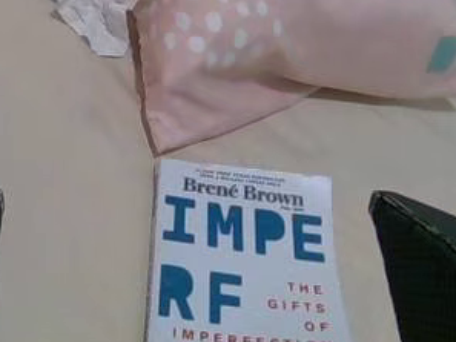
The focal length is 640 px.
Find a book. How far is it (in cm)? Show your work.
Pixel: (237, 289)
Opposite edges: (149, 290), (344, 304)
Apparent size = √((344 − 149)² + (304 − 290)²) = 196 px
Actual size ≈ 15.0 cm
Depth = focal length × actual size ÷ apparent size = 640 × 15.0 ÷ 196 = 49.0 cm
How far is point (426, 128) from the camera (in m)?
0.713
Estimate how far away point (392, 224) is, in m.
0.106
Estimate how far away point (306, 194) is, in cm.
53.7
